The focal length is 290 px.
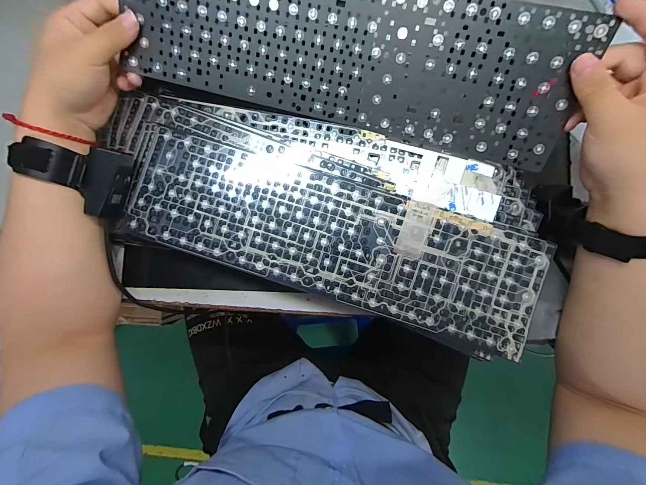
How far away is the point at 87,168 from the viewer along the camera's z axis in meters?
0.293

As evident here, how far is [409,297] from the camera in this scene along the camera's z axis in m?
0.301

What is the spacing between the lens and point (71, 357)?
0.300 meters

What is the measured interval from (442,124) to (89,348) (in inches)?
16.88

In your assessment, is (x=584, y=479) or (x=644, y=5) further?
(x=584, y=479)

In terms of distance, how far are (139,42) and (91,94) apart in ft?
0.230

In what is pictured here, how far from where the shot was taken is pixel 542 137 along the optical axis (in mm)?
266

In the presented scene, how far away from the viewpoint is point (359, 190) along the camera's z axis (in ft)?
0.989

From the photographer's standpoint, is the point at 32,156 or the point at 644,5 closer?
the point at 644,5

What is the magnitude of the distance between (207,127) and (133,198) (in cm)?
11.0

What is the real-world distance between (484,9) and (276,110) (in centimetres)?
20.3

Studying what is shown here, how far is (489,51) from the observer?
25.5 cm

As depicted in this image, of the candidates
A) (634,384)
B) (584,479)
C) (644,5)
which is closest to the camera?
(644,5)

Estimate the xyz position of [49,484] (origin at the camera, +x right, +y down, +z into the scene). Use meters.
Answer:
(-0.188, 0.167, 0.203)

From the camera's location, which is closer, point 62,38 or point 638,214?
point 638,214

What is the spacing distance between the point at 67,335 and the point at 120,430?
11.7cm

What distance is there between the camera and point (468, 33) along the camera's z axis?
0.832ft

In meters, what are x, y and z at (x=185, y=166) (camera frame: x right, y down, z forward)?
(-0.147, -0.081, 0.315)

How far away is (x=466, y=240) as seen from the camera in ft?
0.963

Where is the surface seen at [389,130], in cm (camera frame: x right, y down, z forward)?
(6.8, -11.4, 29.9)

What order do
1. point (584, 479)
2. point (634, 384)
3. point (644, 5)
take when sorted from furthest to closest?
point (634, 384), point (584, 479), point (644, 5)

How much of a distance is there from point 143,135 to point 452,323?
383 mm

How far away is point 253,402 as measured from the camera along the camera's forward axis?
20.81 inches
